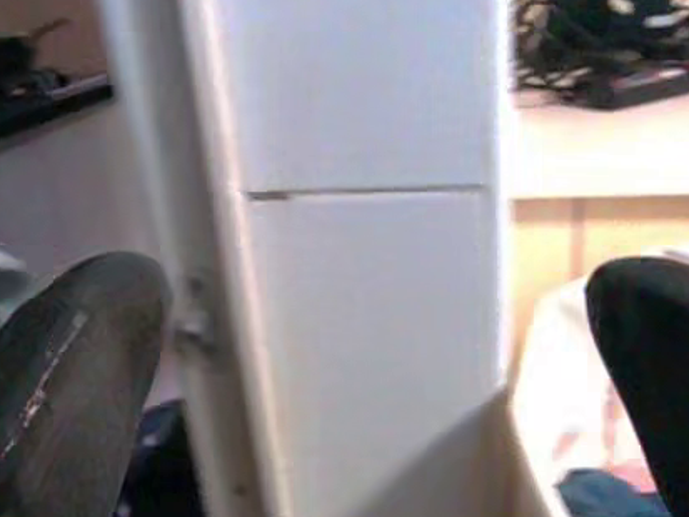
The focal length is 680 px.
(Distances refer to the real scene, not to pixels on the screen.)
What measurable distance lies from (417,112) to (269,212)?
0.302 feet

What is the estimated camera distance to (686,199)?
1.771 feet

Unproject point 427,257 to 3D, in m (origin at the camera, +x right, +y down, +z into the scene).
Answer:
(0.042, 0.000, 0.345)

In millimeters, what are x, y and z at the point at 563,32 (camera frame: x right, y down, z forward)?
(256, -264, 776)

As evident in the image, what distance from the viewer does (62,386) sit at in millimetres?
67

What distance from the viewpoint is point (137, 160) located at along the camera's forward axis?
33.1 centimetres

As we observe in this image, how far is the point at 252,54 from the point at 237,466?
24.8cm

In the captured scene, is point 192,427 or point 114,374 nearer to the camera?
point 114,374

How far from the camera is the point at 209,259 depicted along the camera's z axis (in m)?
0.356

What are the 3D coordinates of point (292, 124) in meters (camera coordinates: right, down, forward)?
(-0.025, -0.065, 0.324)

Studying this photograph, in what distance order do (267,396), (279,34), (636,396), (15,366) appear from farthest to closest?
1. (267,396)
2. (279,34)
3. (636,396)
4. (15,366)

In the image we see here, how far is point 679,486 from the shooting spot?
82 millimetres

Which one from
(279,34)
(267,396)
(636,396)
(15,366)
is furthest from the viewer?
(267,396)

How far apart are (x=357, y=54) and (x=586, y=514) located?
22.6 centimetres

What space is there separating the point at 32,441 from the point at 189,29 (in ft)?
0.886

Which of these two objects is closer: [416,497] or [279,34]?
[279,34]

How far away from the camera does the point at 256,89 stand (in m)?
0.318

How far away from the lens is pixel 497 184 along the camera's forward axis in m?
0.325

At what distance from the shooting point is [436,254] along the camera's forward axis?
0.343 m

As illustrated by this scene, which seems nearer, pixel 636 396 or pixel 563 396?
pixel 636 396

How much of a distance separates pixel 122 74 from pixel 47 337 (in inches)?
10.60

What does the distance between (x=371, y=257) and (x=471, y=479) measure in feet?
0.491

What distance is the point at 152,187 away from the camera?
33.7 cm
